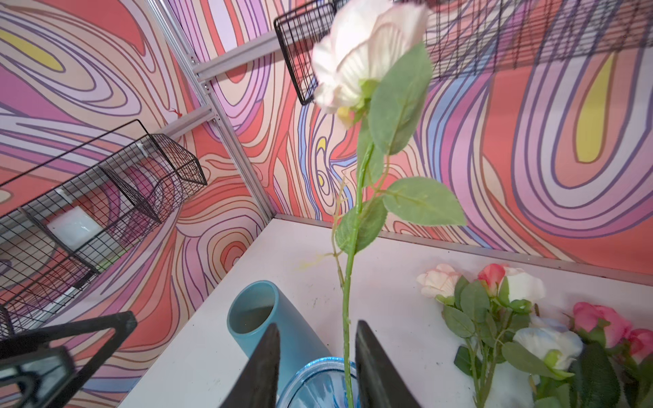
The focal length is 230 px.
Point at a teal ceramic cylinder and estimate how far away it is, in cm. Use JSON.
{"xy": [262, 306], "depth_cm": 32.1}
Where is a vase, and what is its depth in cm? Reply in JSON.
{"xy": [316, 388], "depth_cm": 20.5}
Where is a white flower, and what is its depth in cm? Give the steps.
Pixel: (377, 29)
Edges: (334, 18), (387, 71)
Size in pixels = √((387 - 334)² + (71 - 18)²) = 75 px
Physical size ≈ 4.3 cm
Distance from the camera = focal length × physical size / size in pixels = 230 × 4.3 / 75 = 13.2 cm
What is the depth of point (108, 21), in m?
0.474
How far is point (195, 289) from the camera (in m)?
0.671
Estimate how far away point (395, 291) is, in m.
0.467
